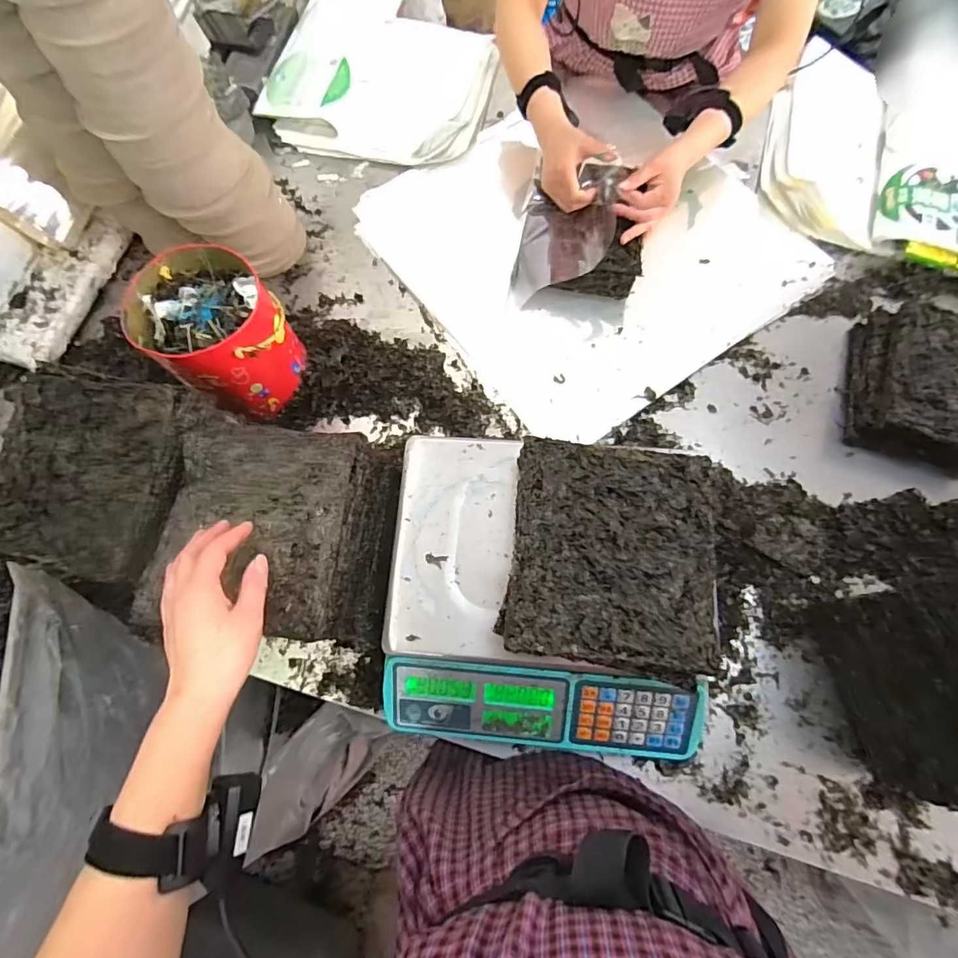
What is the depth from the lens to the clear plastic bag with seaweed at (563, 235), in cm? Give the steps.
Edge pixels: (594, 158), (594, 295)
Real span across the view ≈ 21.1 cm
Apparent span = 295 - 158 = 137 px
Focal length ≈ 500 px
Distance = focal length · real span / apparent span = 500 · 21.1 / 137 = 77.0 cm
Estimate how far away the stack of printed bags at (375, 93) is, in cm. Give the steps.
Edge pixels: (265, 82), (493, 82)
Real span across the view ≈ 43.0 cm
Apparent span = 493 - 265 = 228 px
Distance = focal length · real span / apparent span = 500 · 43.0 / 228 = 94.3 cm
